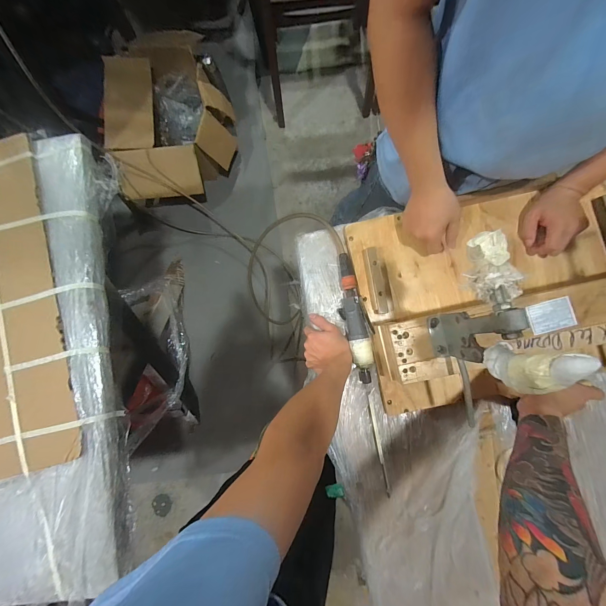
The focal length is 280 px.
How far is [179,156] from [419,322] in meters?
1.247

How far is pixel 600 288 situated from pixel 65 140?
110.3cm

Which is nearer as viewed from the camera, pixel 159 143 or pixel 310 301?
pixel 310 301

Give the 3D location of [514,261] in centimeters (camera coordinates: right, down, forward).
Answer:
(43.3, -8.4, 56.5)

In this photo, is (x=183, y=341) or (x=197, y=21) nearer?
(x=183, y=341)

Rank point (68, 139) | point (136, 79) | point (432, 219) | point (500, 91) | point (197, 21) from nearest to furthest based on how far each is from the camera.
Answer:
point (500, 91) < point (432, 219) < point (68, 139) < point (136, 79) < point (197, 21)

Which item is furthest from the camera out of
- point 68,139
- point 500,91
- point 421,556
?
point 68,139

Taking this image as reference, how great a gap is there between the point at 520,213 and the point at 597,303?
21.2 centimetres

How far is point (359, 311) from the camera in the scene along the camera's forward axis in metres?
0.544

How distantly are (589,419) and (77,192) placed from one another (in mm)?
1177

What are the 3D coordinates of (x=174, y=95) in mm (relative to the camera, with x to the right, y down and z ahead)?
(-580, -938, 1253)

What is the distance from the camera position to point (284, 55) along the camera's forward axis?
1.399m

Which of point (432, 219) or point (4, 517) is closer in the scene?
point (432, 219)

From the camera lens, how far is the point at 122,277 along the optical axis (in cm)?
139.3

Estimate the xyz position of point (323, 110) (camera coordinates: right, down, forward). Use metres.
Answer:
(0.100, -0.947, 1.358)

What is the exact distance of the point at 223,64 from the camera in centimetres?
143.2

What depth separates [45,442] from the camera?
589mm

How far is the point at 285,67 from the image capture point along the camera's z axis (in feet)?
4.617

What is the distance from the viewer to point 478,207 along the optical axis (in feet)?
1.850

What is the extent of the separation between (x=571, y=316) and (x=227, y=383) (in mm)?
1335

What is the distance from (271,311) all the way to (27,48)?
1535mm

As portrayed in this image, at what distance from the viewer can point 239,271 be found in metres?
1.399

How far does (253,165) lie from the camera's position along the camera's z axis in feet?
4.479
